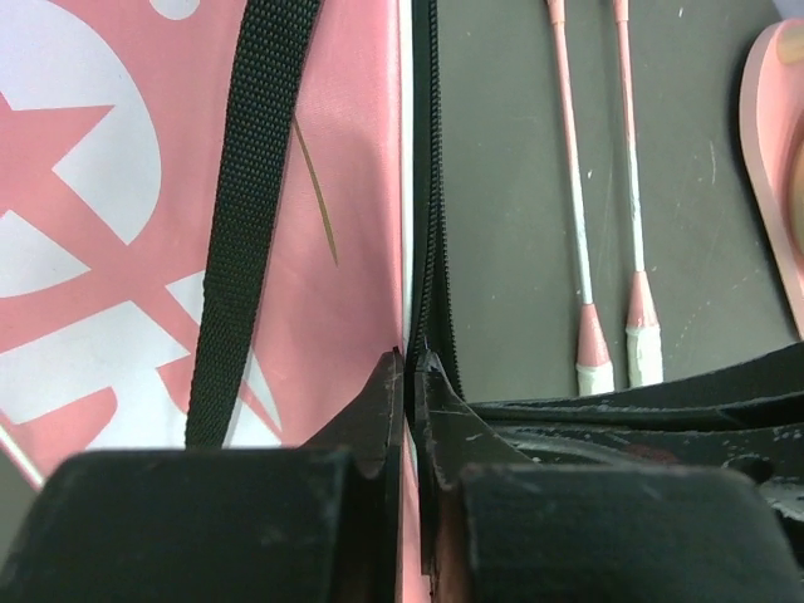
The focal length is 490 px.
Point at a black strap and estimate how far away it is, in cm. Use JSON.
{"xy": [278, 25], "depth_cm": 14.1}
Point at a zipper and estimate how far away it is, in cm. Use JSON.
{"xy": [431, 320], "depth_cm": 14.8}
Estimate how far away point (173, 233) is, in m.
0.197
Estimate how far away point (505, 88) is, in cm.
31.8
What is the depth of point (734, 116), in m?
0.472
